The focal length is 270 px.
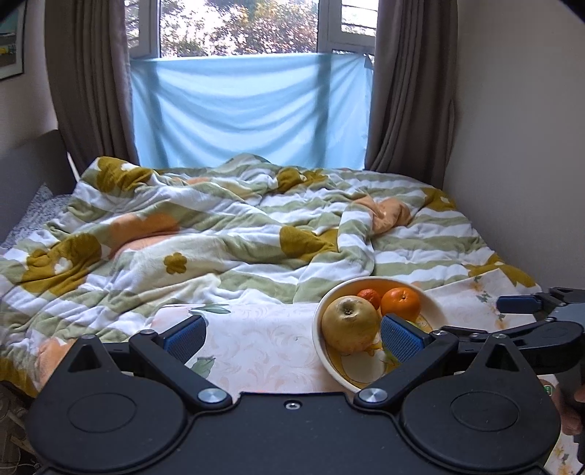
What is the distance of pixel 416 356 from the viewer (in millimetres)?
79

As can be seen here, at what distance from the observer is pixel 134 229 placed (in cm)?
75.2

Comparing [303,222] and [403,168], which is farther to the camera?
[403,168]

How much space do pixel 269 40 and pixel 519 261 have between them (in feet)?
5.019

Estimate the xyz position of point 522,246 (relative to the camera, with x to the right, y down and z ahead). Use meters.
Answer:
(0.879, -0.033, 0.771)

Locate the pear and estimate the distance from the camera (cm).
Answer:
(350, 323), 30.0 cm

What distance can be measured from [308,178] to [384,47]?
0.765 metres

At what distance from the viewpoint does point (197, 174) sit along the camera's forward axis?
1.150m

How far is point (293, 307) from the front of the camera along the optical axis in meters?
0.403

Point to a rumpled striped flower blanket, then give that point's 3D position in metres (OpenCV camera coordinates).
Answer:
[219,234], at (-0.213, -0.061, 0.766)

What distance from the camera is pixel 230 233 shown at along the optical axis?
2.562 ft

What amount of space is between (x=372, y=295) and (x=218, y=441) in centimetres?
34.1

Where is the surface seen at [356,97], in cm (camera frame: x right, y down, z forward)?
(34.3, -85.8, 128.0)

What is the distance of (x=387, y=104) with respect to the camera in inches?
46.03

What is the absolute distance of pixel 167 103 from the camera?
1.188 meters

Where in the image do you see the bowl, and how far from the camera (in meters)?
(322, 311), 0.349 meters

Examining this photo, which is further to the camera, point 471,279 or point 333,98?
point 333,98

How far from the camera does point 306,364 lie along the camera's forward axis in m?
0.320

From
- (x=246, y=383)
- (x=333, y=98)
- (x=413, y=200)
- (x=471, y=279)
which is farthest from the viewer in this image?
(x=333, y=98)

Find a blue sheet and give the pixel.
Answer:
(248, 109)

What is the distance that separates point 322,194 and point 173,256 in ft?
1.983
